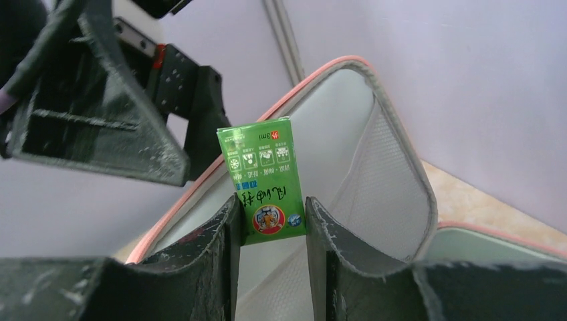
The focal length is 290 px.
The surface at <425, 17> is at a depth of 33.7 cm.
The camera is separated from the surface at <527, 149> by 32.9 cm.
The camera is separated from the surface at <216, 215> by 10.7 cm.
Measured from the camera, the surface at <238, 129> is 12.7 cm away.
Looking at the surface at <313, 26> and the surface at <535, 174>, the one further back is the surface at <313, 26>.
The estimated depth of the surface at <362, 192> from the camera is 24.4 cm.
